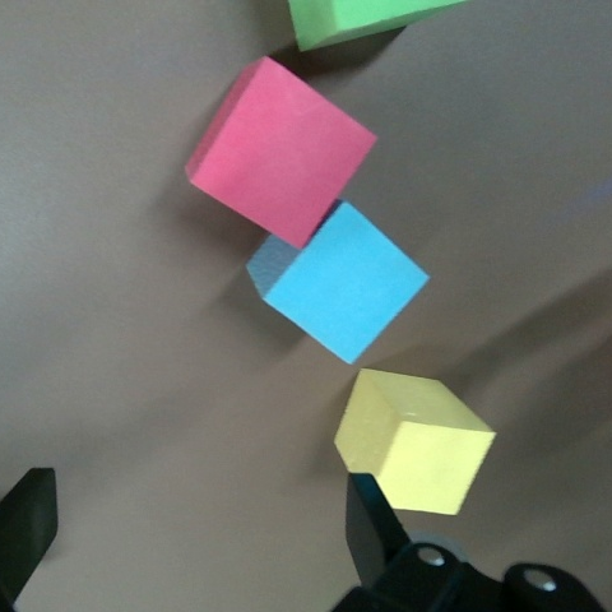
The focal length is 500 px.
Q1. Reading the picture as a north-up map, is the yellow block near (406, 432) further south than the light blue cube near (341, 286)?
1: no
2: yes
A1. 2: yes

Q2. Horizontally in the camera view, the space between the yellow block near (406, 432) and the pink block near (278, 152) lies on which side of the pink block near (278, 152), right or left?
1: right
2: left
A2. 1: right

Q3. Suppose someone exchanges the positions of the pink block near (278, 152) and the yellow block near (406, 432); where would the yellow block near (406, 432) sit relative to the pink block near (278, 152) in the photo, left or right?
1: right
2: left
A3. 2: left

